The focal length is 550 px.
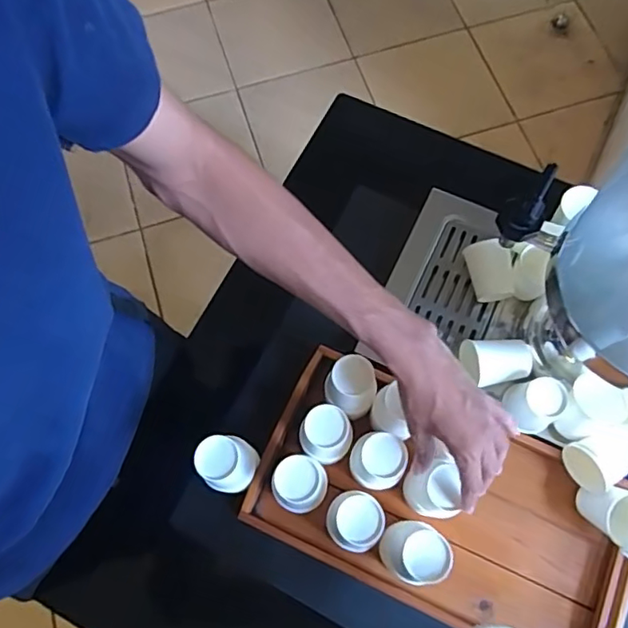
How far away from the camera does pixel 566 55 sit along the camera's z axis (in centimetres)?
182.6

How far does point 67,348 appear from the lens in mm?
383

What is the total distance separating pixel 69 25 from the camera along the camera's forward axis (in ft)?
0.90

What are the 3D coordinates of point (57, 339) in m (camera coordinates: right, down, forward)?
(-0.172, 0.017, 0.371)

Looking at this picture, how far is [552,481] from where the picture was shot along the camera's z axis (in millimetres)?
648

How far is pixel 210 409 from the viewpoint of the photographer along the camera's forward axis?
2.725 feet

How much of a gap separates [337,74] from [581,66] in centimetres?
79.7

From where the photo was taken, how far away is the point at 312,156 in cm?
83.2

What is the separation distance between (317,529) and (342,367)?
20.1 cm

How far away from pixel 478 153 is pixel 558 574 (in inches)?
22.06

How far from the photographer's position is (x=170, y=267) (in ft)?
6.12

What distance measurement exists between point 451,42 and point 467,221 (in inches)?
52.92

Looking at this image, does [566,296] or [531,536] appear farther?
[531,536]

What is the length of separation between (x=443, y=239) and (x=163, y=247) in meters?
1.31

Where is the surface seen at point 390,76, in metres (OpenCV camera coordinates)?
(0.247, -0.770, 1.795)

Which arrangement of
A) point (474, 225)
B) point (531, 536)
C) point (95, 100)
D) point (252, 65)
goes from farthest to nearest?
point (252, 65)
point (474, 225)
point (531, 536)
point (95, 100)

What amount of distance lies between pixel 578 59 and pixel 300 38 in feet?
3.00

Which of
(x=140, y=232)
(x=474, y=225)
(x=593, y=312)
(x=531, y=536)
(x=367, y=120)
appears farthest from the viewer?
(x=140, y=232)

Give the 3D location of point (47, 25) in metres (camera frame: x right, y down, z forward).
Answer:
(-0.126, -0.137, 0.263)

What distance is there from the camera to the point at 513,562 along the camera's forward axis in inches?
24.77

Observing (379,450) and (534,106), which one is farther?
(534,106)

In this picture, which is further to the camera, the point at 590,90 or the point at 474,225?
the point at 590,90

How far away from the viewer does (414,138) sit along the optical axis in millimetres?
827
